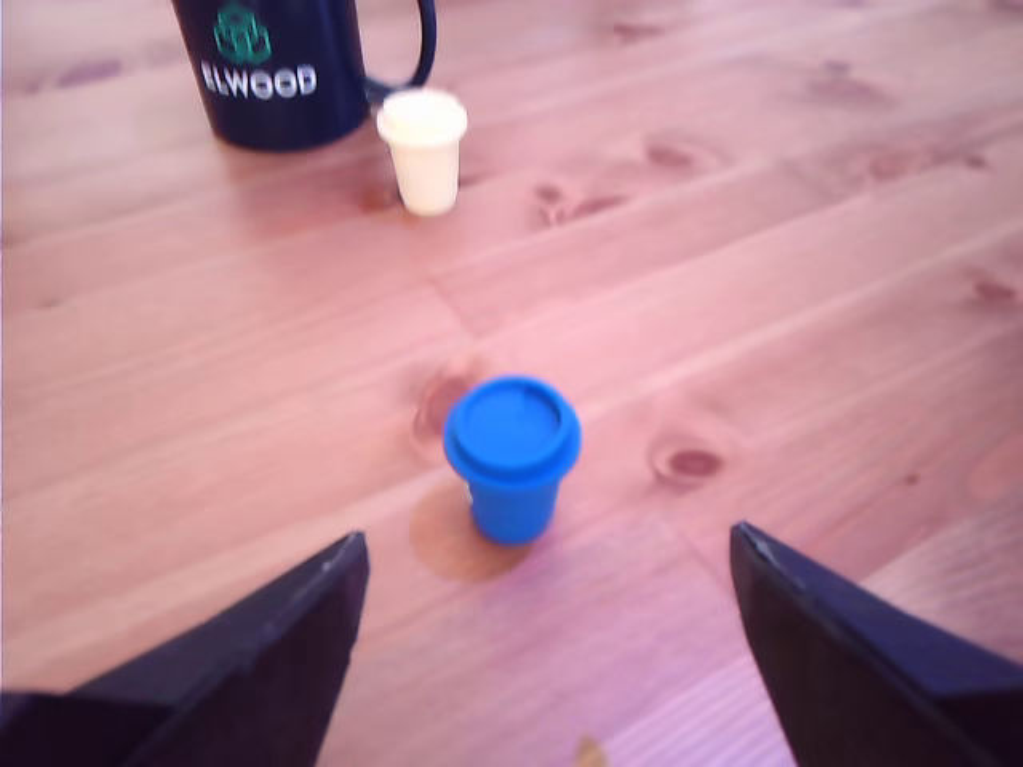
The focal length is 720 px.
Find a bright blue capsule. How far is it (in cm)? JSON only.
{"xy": [513, 456], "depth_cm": 18.1}
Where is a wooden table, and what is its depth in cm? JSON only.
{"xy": [769, 270], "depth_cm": 29.7}
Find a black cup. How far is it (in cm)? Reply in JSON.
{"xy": [288, 66], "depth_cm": 32.4}
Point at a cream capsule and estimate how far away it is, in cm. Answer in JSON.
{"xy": [425, 149], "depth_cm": 29.4}
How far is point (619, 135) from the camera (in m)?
0.368
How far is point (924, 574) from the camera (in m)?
0.206
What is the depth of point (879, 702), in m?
0.081
